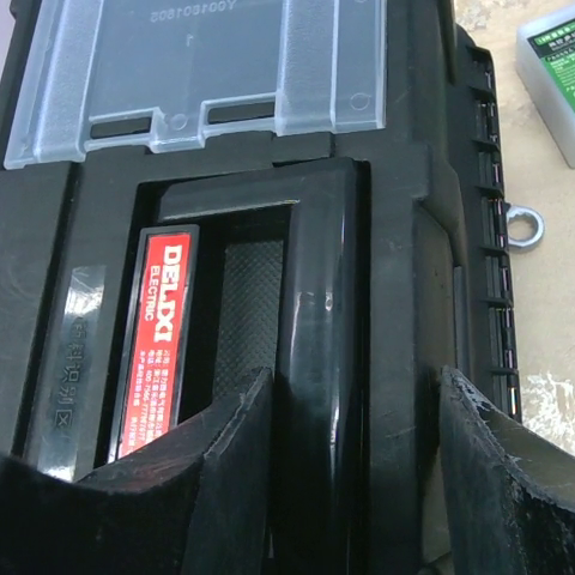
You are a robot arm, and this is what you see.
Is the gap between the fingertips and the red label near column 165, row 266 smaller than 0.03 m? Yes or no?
No
